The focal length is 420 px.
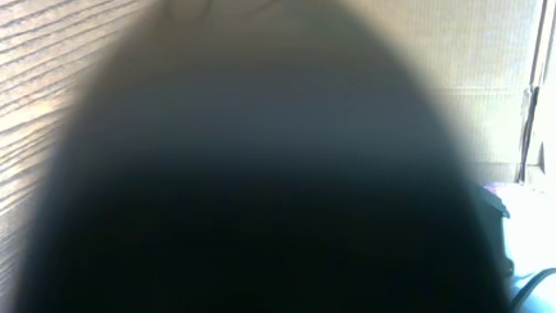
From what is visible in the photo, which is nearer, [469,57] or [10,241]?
[10,241]

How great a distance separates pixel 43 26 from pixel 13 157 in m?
0.094

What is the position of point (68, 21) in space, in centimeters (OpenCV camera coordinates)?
(-15.7, -10.1, 30.2)

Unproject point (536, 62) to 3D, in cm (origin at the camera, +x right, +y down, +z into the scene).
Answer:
(49.5, -18.1, 85.1)

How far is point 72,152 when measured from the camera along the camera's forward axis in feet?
0.991

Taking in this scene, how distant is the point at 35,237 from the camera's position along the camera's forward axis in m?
0.275

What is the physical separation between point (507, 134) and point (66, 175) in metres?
0.895

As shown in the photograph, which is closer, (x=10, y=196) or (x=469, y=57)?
(x=10, y=196)

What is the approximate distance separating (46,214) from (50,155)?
4.3 cm

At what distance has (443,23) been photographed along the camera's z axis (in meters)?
0.862

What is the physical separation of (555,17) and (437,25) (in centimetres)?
19.9

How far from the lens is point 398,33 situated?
897 mm

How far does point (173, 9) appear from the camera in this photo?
1.371 ft

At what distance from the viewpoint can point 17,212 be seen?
265 mm

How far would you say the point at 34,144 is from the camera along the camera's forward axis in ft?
0.906

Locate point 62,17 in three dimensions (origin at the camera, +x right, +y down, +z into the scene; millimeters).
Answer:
(-159, -103, 297)

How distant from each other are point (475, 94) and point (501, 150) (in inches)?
5.59

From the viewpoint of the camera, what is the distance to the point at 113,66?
0.348 m

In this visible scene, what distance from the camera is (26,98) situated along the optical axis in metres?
0.270
